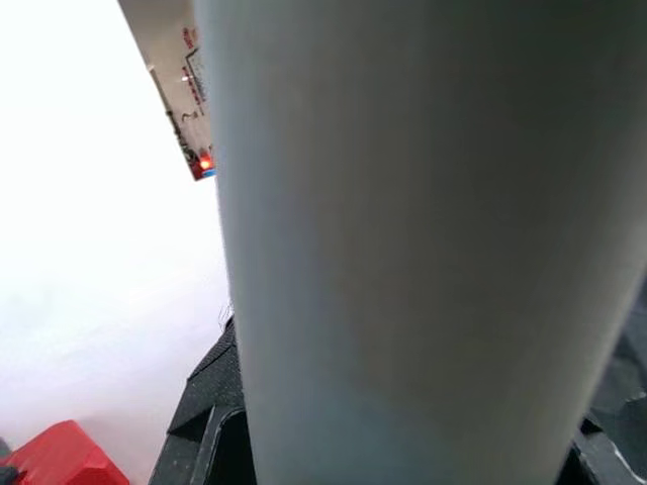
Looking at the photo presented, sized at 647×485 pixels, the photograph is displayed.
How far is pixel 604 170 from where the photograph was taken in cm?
4.0

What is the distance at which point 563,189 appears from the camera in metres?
0.040

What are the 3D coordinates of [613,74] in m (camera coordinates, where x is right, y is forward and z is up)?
(0.026, 0.036, 0.014)

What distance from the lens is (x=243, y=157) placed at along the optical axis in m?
0.046

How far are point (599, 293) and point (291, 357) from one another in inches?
1.45

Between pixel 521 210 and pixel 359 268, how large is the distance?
0.017m

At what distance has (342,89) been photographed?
0.038 metres

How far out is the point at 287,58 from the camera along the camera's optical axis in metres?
0.038

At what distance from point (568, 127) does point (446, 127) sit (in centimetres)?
1.1

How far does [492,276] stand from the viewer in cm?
4.3

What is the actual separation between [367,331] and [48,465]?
1012 mm

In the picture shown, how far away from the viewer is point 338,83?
38 millimetres

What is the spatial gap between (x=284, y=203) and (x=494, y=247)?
0.023 meters

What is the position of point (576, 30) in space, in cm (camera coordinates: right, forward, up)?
(2.1, 3.3, 1.7)

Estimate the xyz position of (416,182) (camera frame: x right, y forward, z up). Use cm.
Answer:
(0.9, 4.0, 0.5)

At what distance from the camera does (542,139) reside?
0.125 ft

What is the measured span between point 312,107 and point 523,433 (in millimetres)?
51

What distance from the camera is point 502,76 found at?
3.6 centimetres
